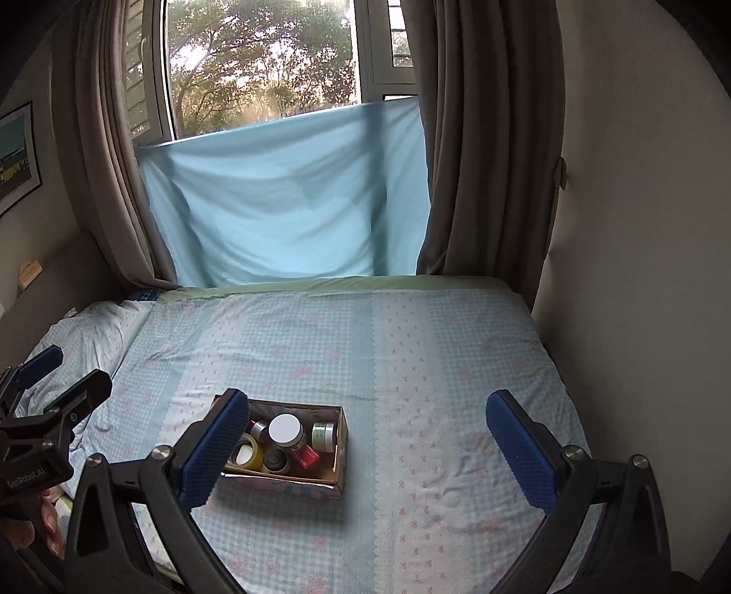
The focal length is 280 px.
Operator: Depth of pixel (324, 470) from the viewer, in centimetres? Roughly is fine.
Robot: 50 centimetres
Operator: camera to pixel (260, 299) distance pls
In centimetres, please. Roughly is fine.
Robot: 93 centimetres
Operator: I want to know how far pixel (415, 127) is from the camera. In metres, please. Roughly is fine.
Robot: 0.82 metres
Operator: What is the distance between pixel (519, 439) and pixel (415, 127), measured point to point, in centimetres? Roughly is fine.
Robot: 101 centimetres
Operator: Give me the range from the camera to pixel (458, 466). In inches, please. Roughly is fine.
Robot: 19 inches
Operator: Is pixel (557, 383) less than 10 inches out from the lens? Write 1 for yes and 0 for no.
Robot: 0
